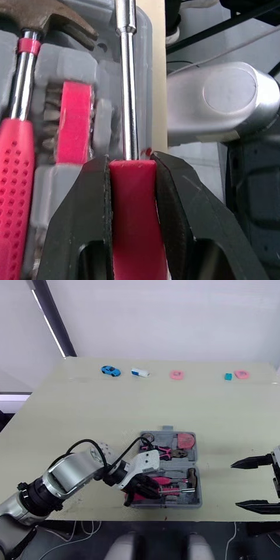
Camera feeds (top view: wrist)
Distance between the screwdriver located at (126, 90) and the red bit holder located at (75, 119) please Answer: About 40 mm
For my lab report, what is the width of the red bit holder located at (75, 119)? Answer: About 16 mm
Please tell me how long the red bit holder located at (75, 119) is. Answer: About 43 mm
